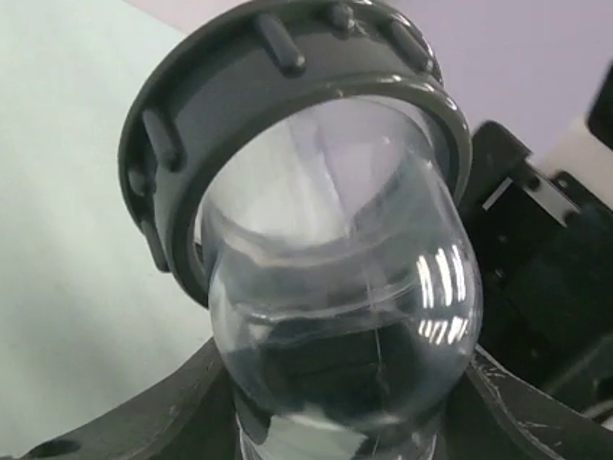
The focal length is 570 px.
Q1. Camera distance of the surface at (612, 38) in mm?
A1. 738 millimeters

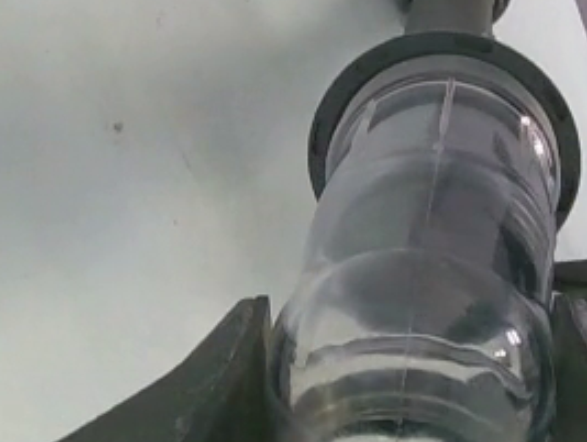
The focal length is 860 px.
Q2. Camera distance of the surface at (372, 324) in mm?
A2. 124 millimeters

